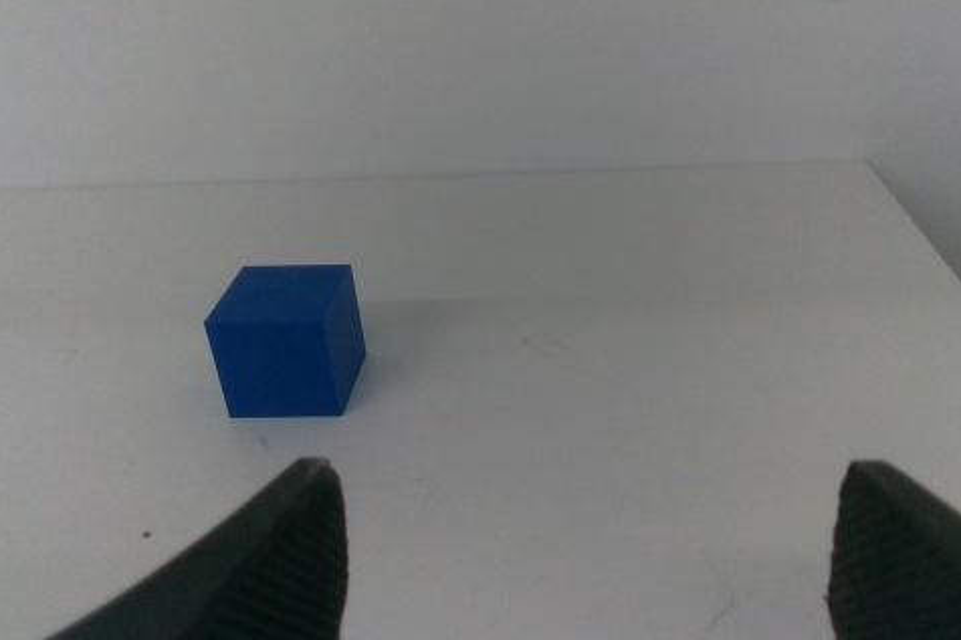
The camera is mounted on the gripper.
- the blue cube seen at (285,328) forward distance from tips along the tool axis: 25.5 cm
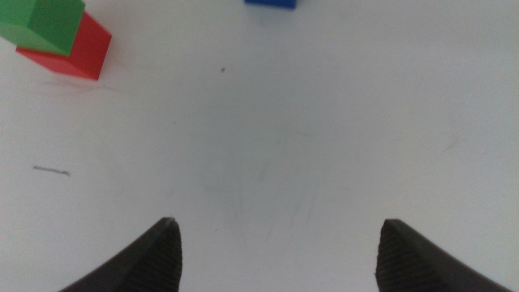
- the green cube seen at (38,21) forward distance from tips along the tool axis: 18.4 cm
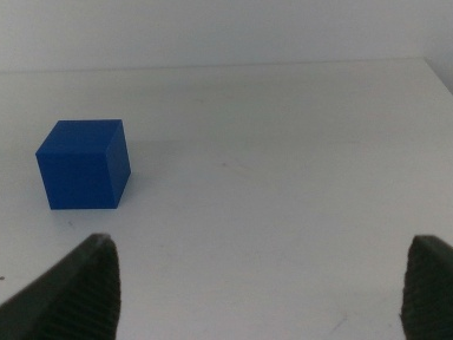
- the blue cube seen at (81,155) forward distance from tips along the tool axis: 25.5 cm
